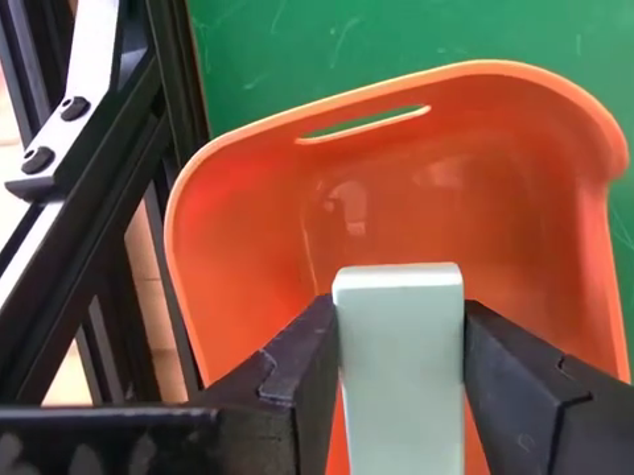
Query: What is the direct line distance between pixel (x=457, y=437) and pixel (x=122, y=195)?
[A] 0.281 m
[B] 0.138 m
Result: [B] 0.138 m
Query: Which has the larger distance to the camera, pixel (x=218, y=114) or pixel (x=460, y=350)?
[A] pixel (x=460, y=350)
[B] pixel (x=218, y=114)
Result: [B] pixel (x=218, y=114)
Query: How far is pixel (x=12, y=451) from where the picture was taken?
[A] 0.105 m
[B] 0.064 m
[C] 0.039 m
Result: [C] 0.039 m
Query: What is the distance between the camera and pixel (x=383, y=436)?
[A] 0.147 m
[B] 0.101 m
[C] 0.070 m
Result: [B] 0.101 m
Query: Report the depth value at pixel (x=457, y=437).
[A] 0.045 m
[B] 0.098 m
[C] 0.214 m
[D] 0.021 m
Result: [B] 0.098 m
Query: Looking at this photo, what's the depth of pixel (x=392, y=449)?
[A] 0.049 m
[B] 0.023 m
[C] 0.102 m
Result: [C] 0.102 m
